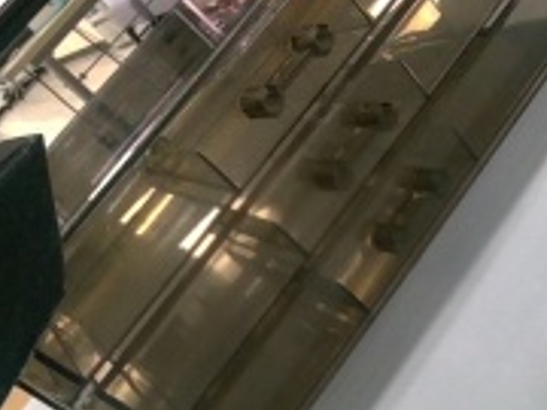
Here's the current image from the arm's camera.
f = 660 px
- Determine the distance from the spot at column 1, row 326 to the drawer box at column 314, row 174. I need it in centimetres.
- Just about 14.0 centimetres.
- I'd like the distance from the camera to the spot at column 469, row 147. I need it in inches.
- Roughly 9.5 inches.
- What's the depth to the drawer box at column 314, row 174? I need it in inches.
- The camera is 8.3 inches from the drawer box at column 314, row 174.
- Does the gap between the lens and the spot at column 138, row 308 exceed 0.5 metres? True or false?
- false
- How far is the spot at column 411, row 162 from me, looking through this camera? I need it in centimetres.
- Roughly 23.0 centimetres.
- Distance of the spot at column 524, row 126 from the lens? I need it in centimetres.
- Roughly 24.6 centimetres from the viewpoint.
